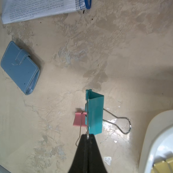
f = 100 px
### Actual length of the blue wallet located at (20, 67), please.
10.0 cm

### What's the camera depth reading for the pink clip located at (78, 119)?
18.7 cm

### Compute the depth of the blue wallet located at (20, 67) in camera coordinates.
21.2 cm

